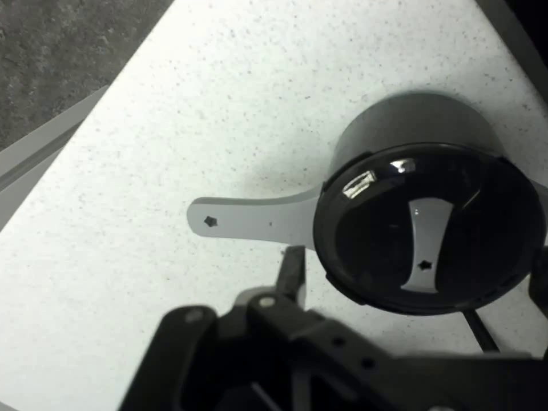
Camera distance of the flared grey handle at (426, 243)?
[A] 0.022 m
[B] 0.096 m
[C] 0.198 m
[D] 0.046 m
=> C
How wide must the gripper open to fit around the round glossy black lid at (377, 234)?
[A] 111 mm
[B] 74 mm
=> A
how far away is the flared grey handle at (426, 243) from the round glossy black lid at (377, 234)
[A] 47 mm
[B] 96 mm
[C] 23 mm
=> C
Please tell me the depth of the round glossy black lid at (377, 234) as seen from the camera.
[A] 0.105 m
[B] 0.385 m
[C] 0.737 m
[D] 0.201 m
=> D
